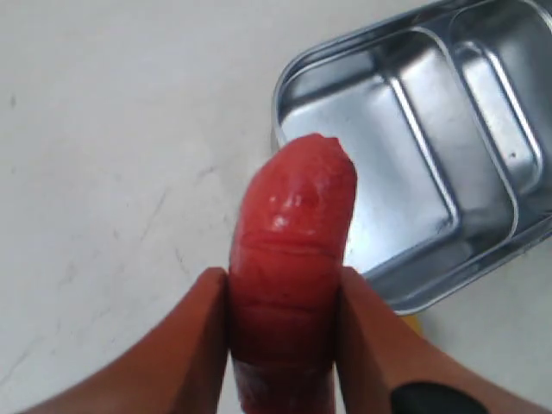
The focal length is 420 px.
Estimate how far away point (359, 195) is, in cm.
29.1
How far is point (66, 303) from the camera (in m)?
0.241
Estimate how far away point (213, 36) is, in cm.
28.6
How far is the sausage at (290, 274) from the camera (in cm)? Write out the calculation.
Physical size ≈ 2.7 cm
Edges: (229, 269), (338, 279)
Apparent size = sqrt((338 - 229)^2 + (279 - 269)^2) = 109 px
Distance = focal length * physical size / apparent size = 420 * 2.7 / 109 = 10.4 cm
